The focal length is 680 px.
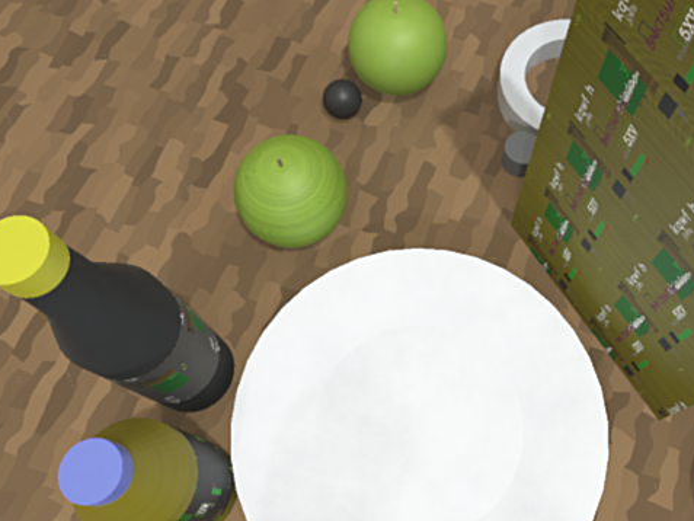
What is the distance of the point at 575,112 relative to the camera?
1.120ft

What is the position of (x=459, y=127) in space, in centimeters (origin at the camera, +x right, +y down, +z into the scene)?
(9.3, -11.0, 55.2)

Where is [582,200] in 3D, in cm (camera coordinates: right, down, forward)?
(13.8, -3.5, 38.4)

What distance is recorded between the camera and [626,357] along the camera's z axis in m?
0.44

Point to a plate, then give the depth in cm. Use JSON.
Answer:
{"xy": [419, 441], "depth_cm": 46.0}

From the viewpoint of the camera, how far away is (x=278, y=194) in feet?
1.52

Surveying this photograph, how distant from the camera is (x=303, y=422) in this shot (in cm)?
47.1

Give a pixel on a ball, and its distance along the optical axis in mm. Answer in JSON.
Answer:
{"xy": [342, 99], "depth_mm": 538}

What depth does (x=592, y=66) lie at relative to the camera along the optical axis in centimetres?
30.6

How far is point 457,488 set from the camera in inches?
17.57

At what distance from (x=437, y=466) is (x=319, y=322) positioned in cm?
12.9

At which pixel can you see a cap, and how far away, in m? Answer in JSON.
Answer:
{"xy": [518, 153], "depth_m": 0.513}

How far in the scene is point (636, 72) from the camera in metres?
0.28

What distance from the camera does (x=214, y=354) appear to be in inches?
17.74

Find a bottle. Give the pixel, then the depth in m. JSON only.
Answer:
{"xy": [149, 482], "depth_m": 0.351}
